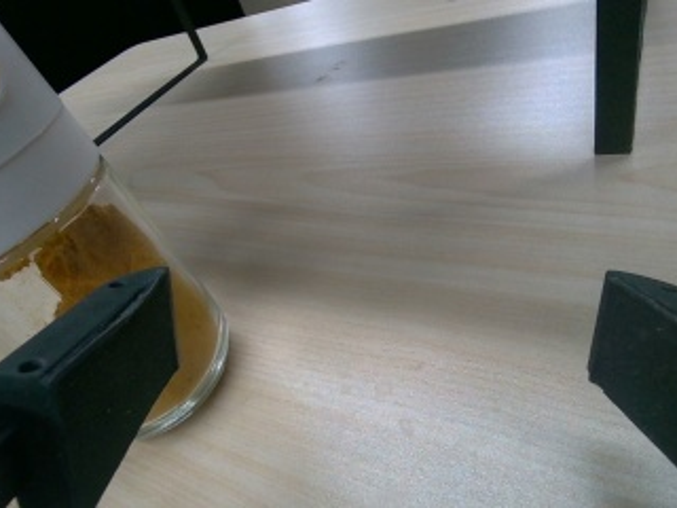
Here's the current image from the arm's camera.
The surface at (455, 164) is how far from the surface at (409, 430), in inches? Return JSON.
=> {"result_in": 5.3}
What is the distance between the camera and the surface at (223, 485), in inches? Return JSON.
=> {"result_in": 5.7}
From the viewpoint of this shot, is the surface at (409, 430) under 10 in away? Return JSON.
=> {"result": true}
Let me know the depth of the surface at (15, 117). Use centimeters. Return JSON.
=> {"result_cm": 10.9}
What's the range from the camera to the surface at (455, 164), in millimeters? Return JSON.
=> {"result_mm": 225}
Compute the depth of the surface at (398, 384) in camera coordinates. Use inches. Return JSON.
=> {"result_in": 5.9}
